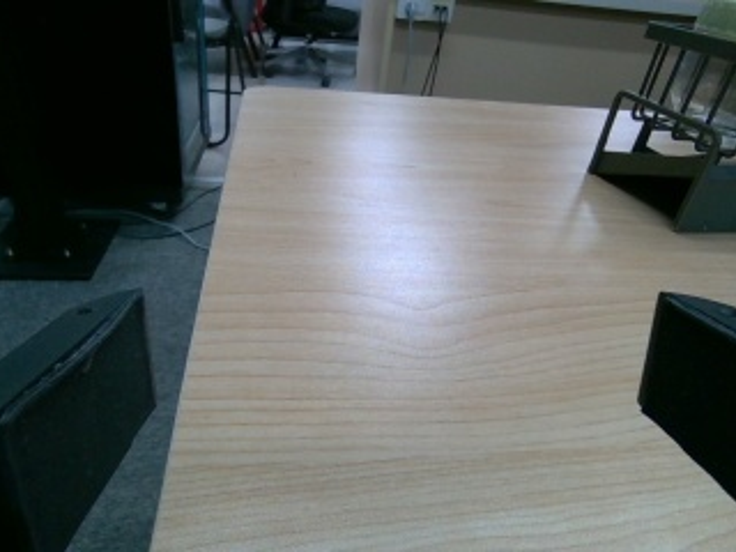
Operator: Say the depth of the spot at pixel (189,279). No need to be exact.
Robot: about 51 in
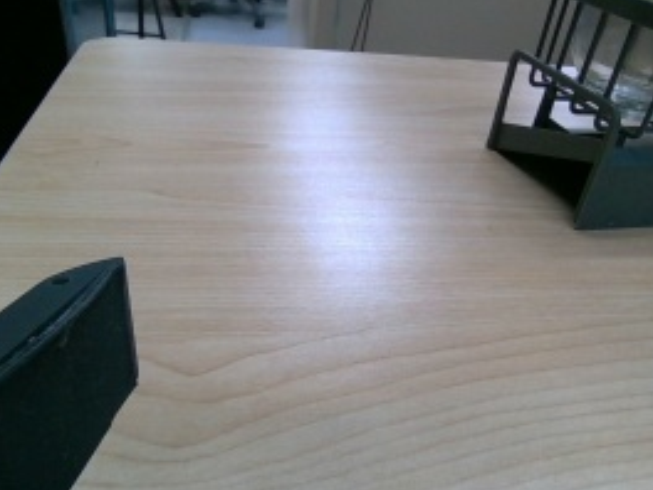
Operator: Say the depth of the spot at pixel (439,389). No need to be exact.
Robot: about 7 in
